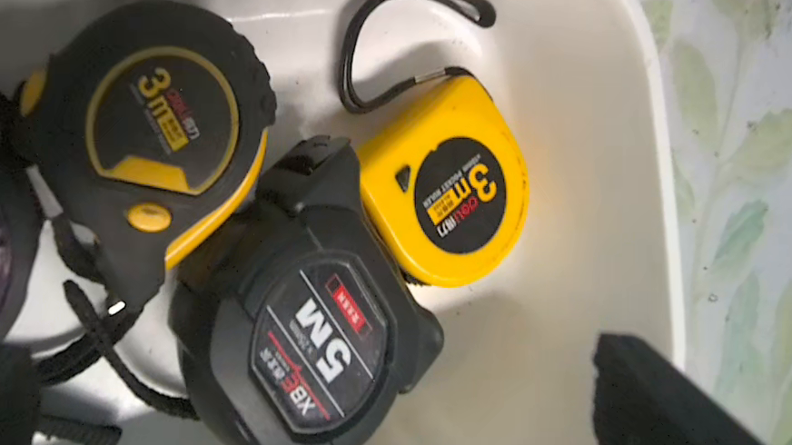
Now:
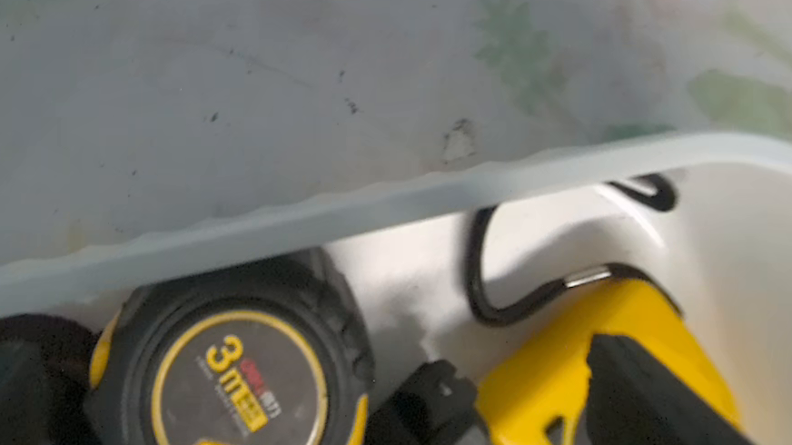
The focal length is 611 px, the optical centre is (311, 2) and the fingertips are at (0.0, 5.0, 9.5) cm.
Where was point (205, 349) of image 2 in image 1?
[138, 78]
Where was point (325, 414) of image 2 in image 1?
[236, 138]
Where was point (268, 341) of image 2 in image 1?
[192, 75]
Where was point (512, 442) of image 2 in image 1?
[370, 185]
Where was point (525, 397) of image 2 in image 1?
[382, 150]
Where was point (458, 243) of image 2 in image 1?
[333, 48]
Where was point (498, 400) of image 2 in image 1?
[364, 150]
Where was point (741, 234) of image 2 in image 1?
[536, 36]
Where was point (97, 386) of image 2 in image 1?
[33, 109]
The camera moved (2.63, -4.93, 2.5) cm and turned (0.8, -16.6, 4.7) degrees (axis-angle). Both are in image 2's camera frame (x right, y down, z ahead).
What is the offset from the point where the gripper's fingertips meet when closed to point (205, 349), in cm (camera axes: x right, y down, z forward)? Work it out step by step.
Match in image 1: (138, 78)
Lens distortion: small
Corrected for the turn = (138, 78) rotated by (-0.8, 16.6, -4.7) degrees = (326, 90)
Shift in y = 90 - 349 = -259 px
Pixels from centre = 90 - 2 = 88 px
Depth = (focal length * move down - pixels from centre * move ahead) / shift = (611 * (-4.93) - 88 * 2.5) / (-259) = (-3012.23 - 220) / (-259) = -3232.23 / (-259) = 12.5 cm
Right of the camera ≈ -2.1 cm
Down from the camera ≈ 6.6 cm
Offset = (right, down, depth) - fingertips = (-2.1, 6.6, 12.5) - (0.0, 5.0, 9.5) = (-2.1, 1.6, 3.0) cm
If I closed now, would that point be between the fingertips? no
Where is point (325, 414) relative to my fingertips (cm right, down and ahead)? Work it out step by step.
Match in image 1: (236, 138)
Lens distortion: small
Corrected for the turn = (236, 138) rotated by (-0.8, 16.6, -4.7) degrees = (426, 147)
Shift in y = 147 - 414 = -267 px
Pixels from centre = 147 - 2 = 145 px
Depth = (focal length * move down - pixels from centre * move ahead) / shift = (611 * (-4.93) - 145 * 2.5) / (-267) = (-3012.23 - 362.5) / (-267) = -3374.73 / (-267) = 12.6 cm
Right of the camera ≈ 0.3 cm
Down from the camera ≈ 7.9 cm
Offset = (right, down, depth) - fingertips = (0.3, 7.9, 12.6) - (0.0, 5.0, 9.5) = (0.3, 2.9, 3.1) cm
If I closed now, would that point be between the fingertips? no
